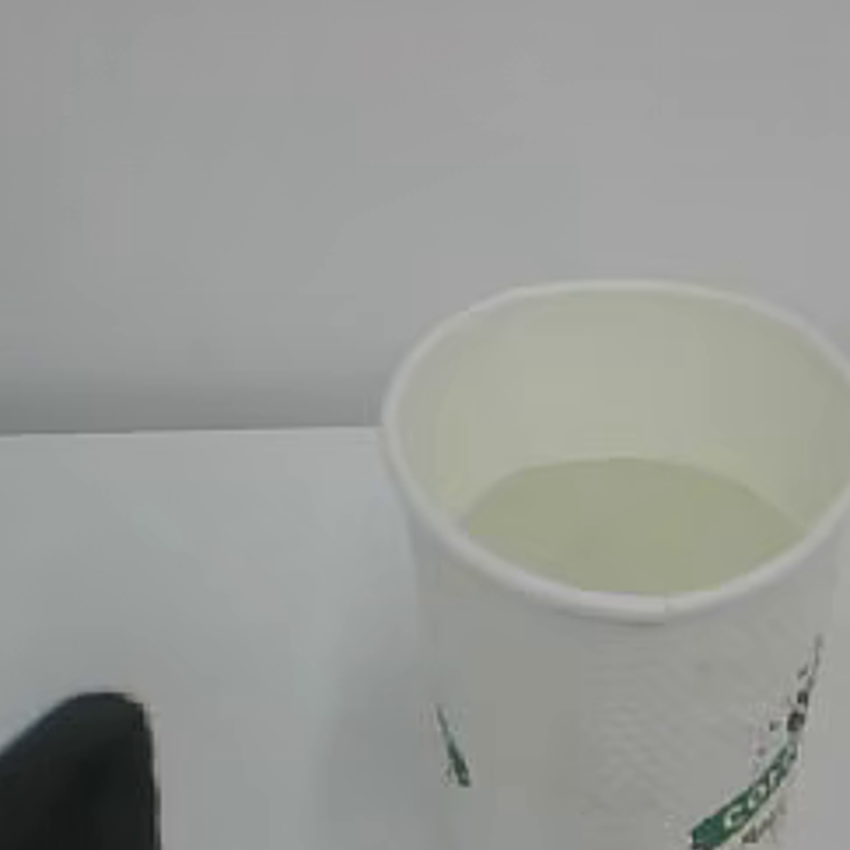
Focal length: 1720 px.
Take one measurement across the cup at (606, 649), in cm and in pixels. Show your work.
Real size ≈ 6.4 cm
Endpoints: (421, 608), (813, 696)
Size in pixels = √((813 − 421)² + (696 − 608)²) = 402 px
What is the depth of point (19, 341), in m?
0.481
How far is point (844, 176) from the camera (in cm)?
46.2
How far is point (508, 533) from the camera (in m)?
0.295
